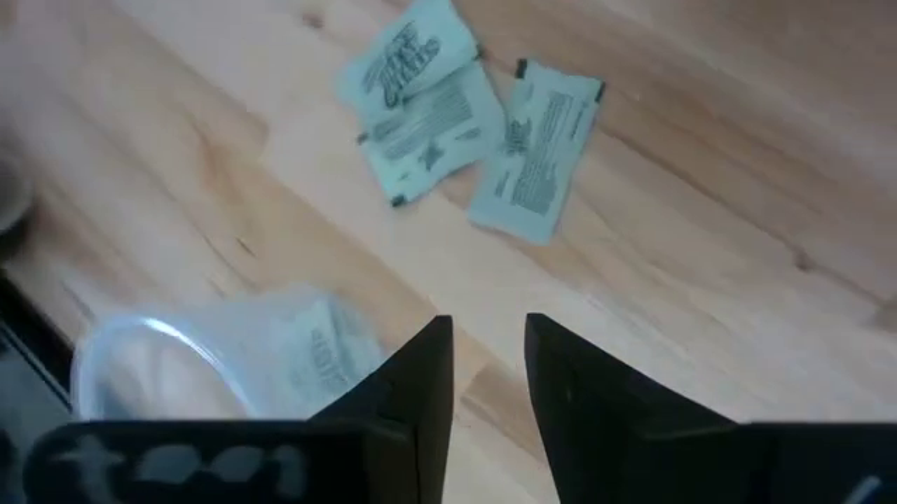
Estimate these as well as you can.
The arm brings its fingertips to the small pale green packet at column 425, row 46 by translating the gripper 0.021 metres to the left, 0.073 metres up and 0.097 metres forward.
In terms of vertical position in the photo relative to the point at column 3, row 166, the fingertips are further down.
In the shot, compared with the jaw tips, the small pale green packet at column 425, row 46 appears higher.
